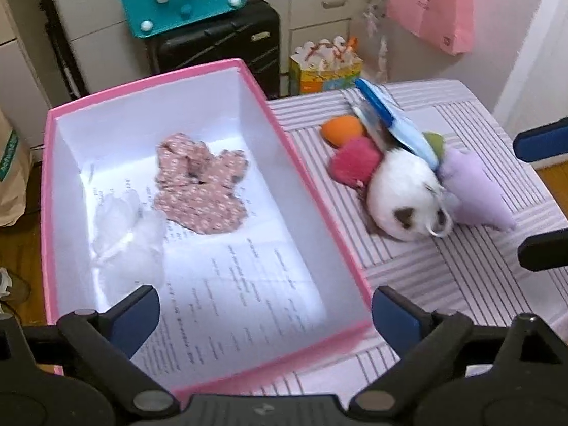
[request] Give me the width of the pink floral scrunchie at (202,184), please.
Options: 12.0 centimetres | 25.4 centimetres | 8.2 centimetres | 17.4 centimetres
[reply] 8.2 centimetres
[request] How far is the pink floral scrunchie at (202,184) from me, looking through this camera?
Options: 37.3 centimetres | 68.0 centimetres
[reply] 37.3 centimetres
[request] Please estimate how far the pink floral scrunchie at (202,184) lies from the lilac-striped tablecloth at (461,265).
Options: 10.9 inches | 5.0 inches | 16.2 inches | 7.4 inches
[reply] 10.9 inches
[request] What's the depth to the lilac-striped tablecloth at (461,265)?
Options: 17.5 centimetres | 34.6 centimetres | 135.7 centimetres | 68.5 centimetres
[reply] 34.6 centimetres
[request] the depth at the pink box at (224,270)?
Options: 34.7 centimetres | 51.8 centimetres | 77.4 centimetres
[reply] 34.7 centimetres
